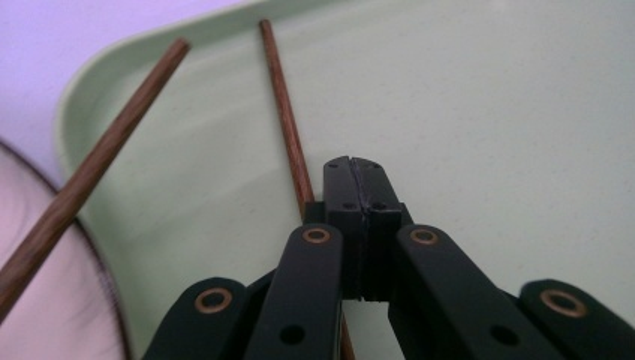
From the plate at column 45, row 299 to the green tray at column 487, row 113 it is 16.2 centimetres.
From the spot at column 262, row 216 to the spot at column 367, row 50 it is 8.2 centimetres.
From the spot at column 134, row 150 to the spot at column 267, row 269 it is 6.1 centimetres.
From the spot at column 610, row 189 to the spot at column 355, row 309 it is 11.4 centimetres.
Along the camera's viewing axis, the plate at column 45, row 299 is 8.6 centimetres out.
